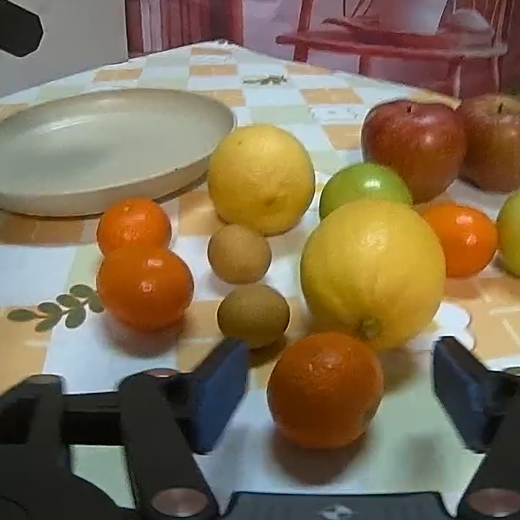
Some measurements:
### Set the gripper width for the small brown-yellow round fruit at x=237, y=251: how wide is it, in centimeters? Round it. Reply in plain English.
To grasp the small brown-yellow round fruit at x=237, y=251, the gripper must open about 3 centimeters.

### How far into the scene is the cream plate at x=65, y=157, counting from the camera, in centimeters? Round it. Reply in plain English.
Relative to the camera, the cream plate at x=65, y=157 sits at a depth of 34 centimeters.

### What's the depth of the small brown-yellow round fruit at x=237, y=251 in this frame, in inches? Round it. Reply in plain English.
The distance from the camera to the small brown-yellow round fruit at x=237, y=251 is 9 inches.

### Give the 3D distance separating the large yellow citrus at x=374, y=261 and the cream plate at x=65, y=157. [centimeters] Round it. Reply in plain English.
A string stretched from the large yellow citrus at x=374, y=261 to the cream plate at x=65, y=157 would measure 26 centimeters.

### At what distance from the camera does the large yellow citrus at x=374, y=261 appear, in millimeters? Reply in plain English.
The estimated depth of the large yellow citrus at x=374, y=261 from the camera is 181 millimeters.

